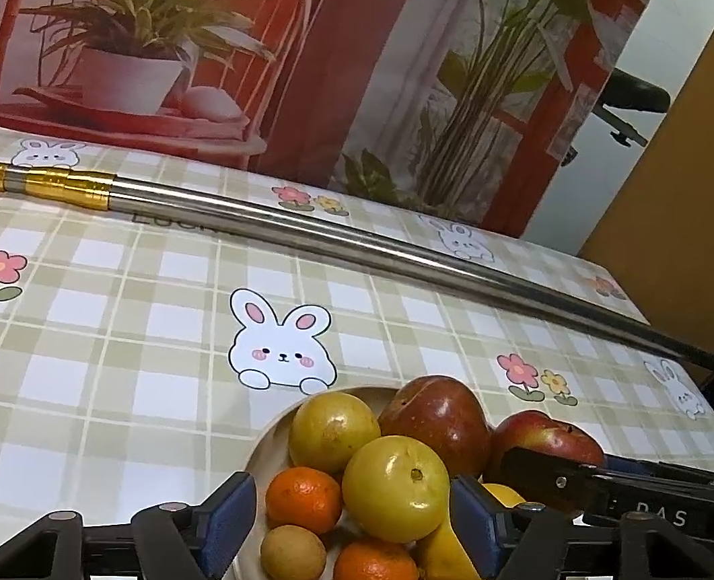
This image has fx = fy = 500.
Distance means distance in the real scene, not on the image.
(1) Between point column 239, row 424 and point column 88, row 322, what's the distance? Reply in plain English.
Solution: They're about 0.116 meters apart.
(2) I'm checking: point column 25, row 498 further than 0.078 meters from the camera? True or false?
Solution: true
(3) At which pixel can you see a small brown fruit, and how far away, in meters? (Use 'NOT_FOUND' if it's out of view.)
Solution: column 293, row 558, 0.185 meters
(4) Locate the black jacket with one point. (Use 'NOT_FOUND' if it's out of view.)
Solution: NOT_FOUND
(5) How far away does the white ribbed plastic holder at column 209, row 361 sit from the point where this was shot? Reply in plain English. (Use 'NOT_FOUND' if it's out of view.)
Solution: NOT_FOUND
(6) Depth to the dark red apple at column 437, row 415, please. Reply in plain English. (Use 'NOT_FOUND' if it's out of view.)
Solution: It's roughly 0.240 meters from the lens.
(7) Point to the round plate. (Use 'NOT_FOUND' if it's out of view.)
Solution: column 262, row 449
